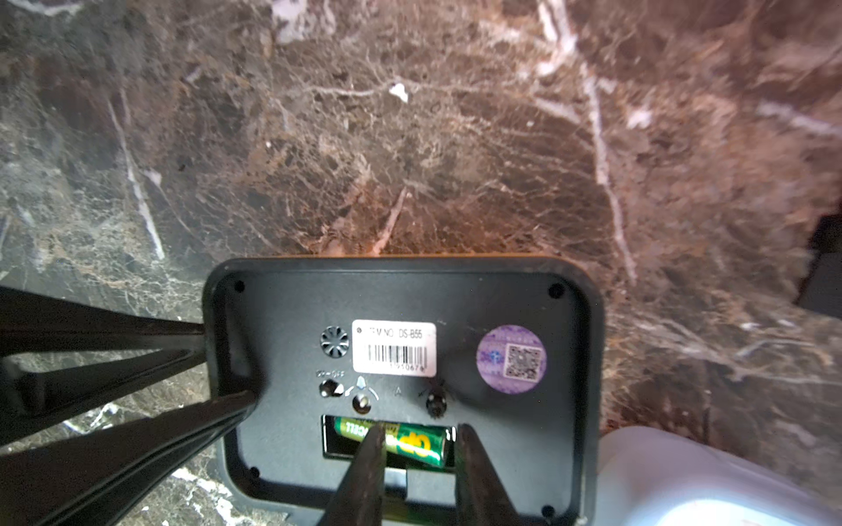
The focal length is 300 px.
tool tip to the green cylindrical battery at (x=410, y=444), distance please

Looks like 2.0 cm.

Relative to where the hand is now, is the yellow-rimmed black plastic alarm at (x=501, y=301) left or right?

Looks like right.

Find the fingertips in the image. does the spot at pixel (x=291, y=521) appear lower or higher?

The spot at pixel (x=291, y=521) is lower in the image.

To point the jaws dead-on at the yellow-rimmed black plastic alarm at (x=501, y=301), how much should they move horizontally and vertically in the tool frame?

Shift 2.8 cm to the right and 3.4 cm up.

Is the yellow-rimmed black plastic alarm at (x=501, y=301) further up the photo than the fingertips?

Yes.

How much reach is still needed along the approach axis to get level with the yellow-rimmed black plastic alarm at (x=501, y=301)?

2.4 cm along the approach axis.

